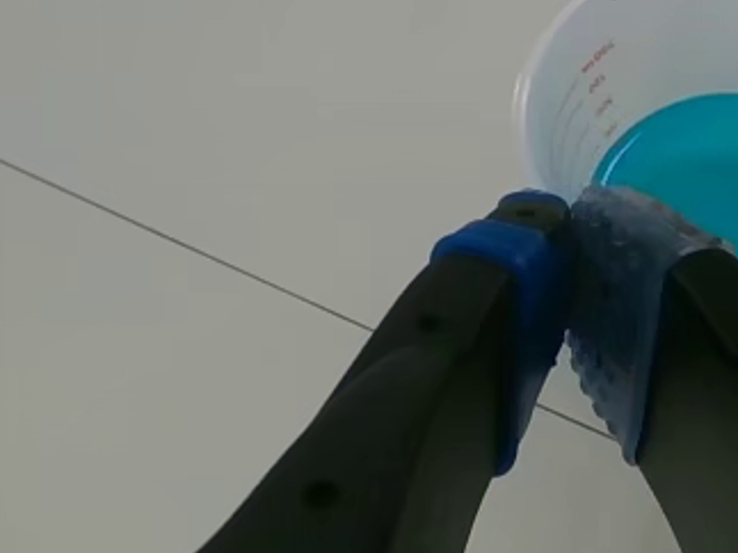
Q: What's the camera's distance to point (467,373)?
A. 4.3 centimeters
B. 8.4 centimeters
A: B
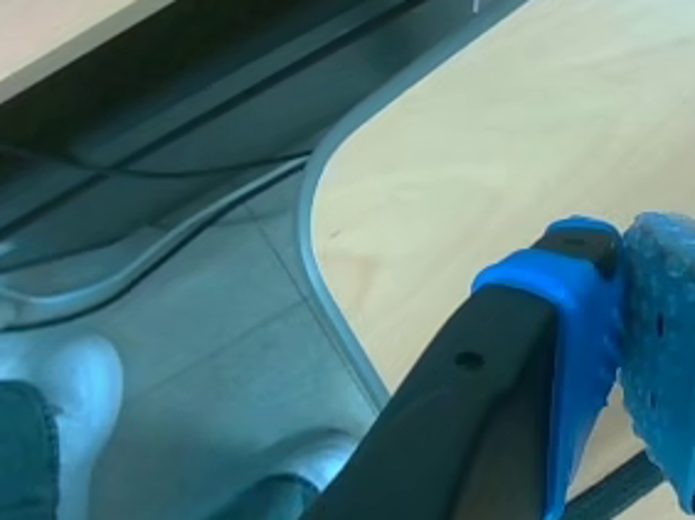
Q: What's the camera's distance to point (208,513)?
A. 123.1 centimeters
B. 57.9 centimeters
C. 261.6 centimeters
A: A
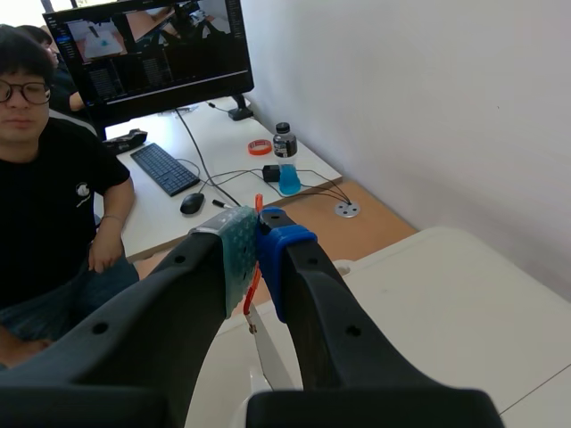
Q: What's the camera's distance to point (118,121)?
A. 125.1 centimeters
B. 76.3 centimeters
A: A
